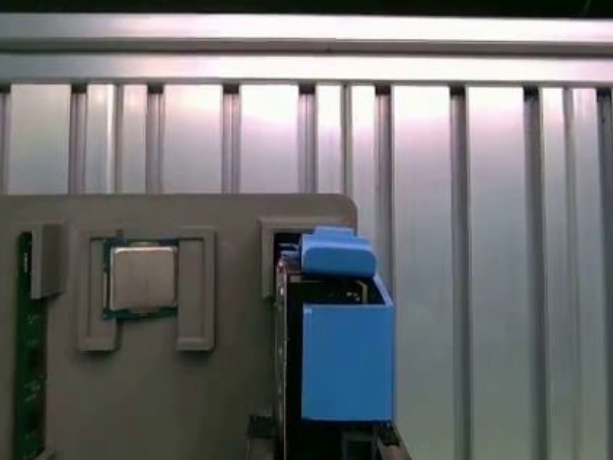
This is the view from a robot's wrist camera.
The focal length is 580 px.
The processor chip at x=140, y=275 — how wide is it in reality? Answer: about 3.1 cm
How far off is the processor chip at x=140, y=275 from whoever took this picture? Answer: about 27.6 cm
